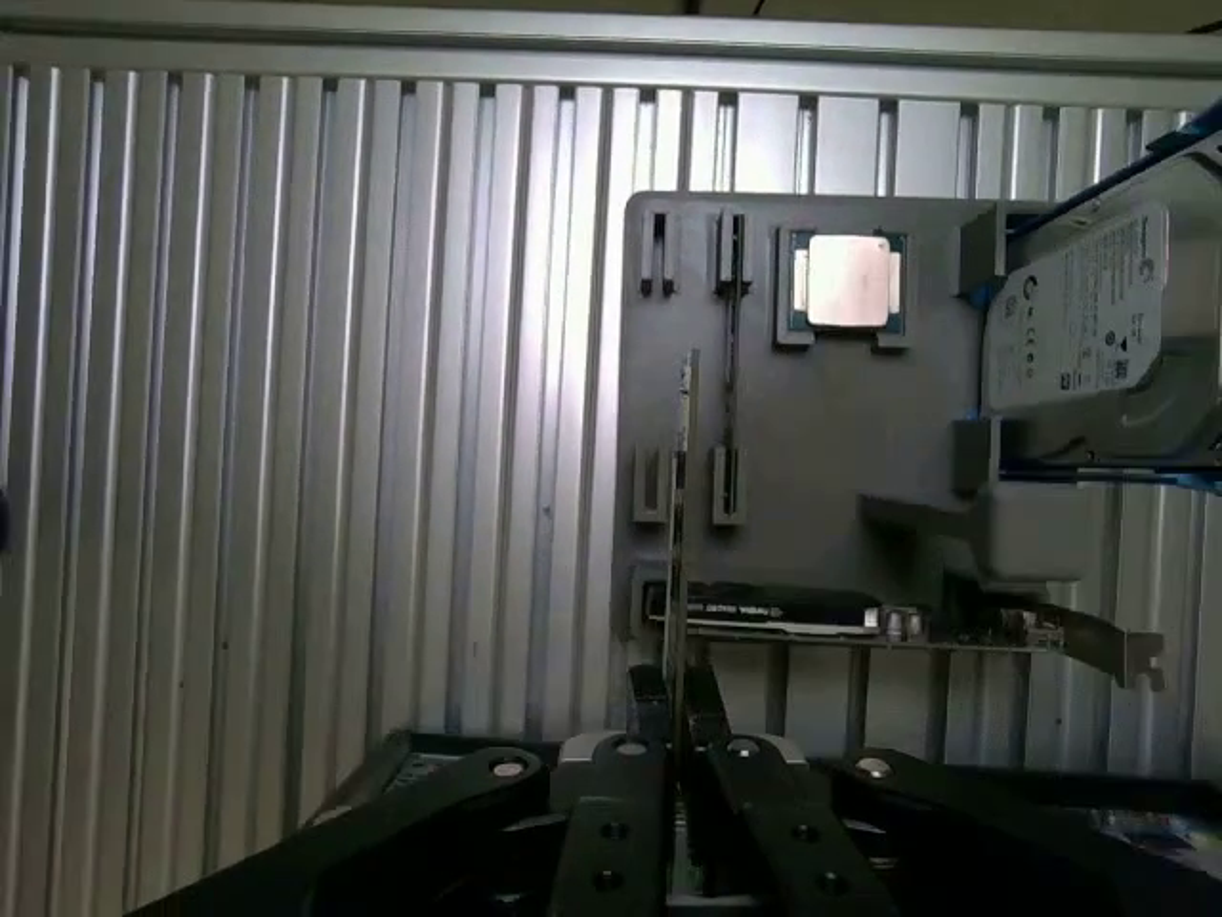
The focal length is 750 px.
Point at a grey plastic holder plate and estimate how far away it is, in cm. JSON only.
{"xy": [846, 415], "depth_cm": 35.8}
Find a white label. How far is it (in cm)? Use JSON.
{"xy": [1075, 319], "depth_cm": 28.0}
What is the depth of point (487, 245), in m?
0.373
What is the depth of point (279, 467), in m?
0.373
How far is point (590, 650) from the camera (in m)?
0.370
